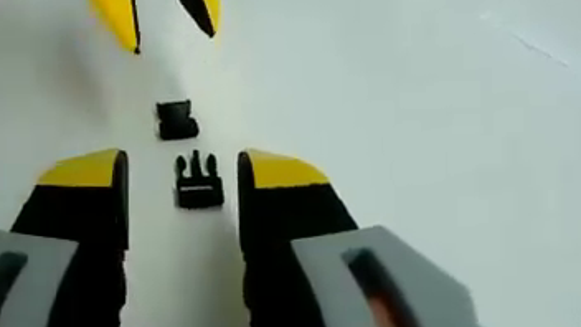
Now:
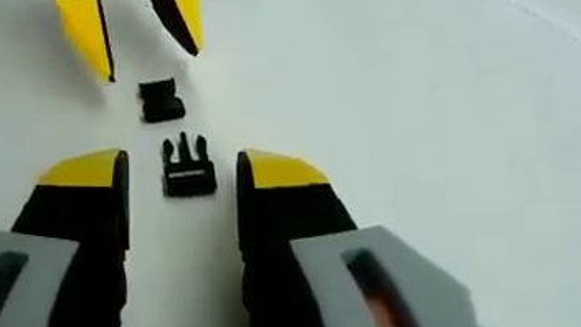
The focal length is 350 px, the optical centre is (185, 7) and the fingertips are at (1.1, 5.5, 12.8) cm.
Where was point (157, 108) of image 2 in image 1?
[172, 126]
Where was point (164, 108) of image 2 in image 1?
[179, 127]
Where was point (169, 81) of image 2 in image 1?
[185, 102]
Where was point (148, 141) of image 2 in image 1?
[162, 157]
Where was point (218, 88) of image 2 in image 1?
[229, 98]
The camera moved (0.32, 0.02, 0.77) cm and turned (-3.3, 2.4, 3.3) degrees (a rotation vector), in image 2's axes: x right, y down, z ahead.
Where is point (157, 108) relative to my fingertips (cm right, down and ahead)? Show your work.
Same point in image 1: (172, 126)
Lens distortion: small
With the camera's turn undone = (172, 126) rotated by (3.3, -2.4, -3.3) degrees = (164, 105)
Shift in x = 164 - 157 = 7 px, too small to triangulate
Depth by eye ~ 16.5 cm
Right of the camera ~ -1.4 cm
Down from the camera ~ 4.9 cm
From the fingertips = (right, down, depth) - fingertips = (-1.4, 4.9, 16.5) - (1.1, 5.5, 12.8) = (-2.5, -0.6, 3.7) cm
Between the fingers? no
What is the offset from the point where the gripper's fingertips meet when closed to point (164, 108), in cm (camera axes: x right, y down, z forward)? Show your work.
Same point in image 1: (179, 127)
Lens distortion: small
With the camera's turn undone = (179, 127) rotated by (3.3, -2.4, -3.3) degrees = (171, 106)
Shift in x = 171 - 164 = 7 px, too small to triangulate
Depth by eye ~ 16.5 cm
Right of the camera ~ -1.1 cm
Down from the camera ~ 4.9 cm
From the fingertips = (right, down, depth) - fingertips = (-1.1, 4.9, 16.5) - (1.1, 5.5, 12.8) = (-2.2, -0.6, 3.7) cm
Between the fingers? no
